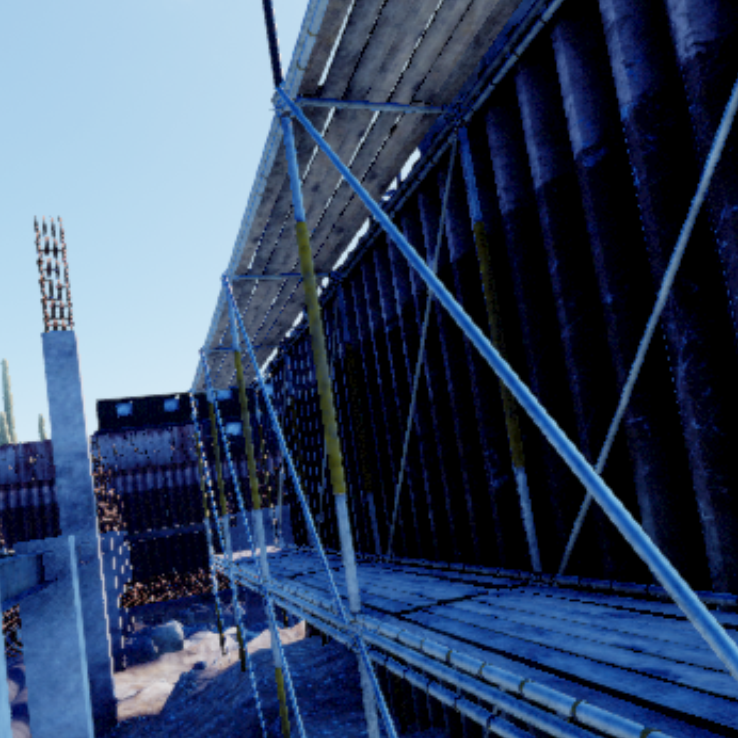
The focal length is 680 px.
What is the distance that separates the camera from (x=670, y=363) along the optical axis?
153 inches

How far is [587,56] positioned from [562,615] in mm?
3588

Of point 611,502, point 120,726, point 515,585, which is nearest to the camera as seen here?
point 611,502

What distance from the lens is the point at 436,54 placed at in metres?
5.16

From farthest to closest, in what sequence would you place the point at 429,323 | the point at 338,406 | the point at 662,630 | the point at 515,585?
1. the point at 338,406
2. the point at 429,323
3. the point at 515,585
4. the point at 662,630

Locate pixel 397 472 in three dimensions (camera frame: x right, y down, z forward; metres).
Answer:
(0.38, 1.31, 8.38)

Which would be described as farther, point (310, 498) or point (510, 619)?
point (310, 498)

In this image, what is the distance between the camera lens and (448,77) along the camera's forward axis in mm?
5468

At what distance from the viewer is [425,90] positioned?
5.59 m

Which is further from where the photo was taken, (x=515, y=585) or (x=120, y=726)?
(x=120, y=726)

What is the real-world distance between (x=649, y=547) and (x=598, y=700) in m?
1.01

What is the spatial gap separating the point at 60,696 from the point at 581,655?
7.40 m

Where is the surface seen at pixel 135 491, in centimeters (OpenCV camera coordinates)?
(-1239, 672, 3680)

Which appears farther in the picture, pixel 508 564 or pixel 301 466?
pixel 301 466

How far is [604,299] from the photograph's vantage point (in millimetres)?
4416

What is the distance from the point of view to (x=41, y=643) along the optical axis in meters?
8.18

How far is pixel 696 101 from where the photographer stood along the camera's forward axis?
11.9 feet

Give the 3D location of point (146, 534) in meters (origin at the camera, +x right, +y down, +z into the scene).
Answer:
(-8.91, 6.78, 27.59)

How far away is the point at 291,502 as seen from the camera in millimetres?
14847

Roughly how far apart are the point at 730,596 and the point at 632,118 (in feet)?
9.09

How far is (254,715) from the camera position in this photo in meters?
10.3

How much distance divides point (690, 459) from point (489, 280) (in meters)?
2.35

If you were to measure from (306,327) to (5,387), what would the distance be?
4432cm
